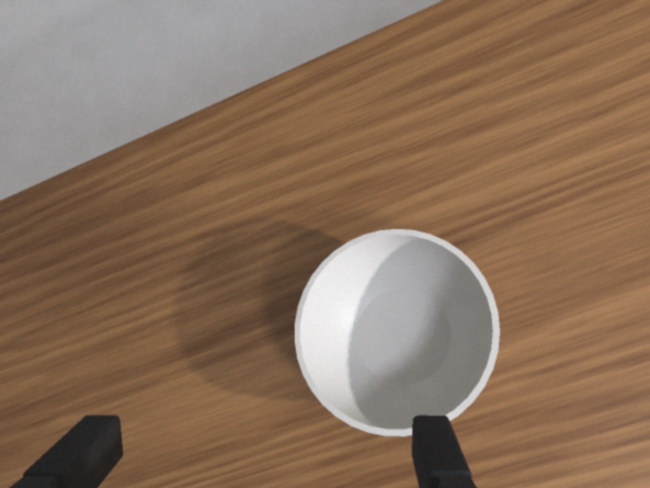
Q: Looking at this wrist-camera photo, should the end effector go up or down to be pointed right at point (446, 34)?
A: In the picture, up.
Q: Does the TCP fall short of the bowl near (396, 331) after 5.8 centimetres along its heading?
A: yes
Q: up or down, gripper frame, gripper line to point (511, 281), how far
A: Point (511, 281) is 1.4 centimetres up.
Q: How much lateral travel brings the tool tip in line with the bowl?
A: It comes to 4.9 centimetres to the right.
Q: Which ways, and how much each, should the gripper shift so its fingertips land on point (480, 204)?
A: Go 9.9 centimetres to the right, 5.4 centimetres up and 15.7 centimetres forward.
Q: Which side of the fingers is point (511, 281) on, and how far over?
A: Around 11.2 centimetres to the right.
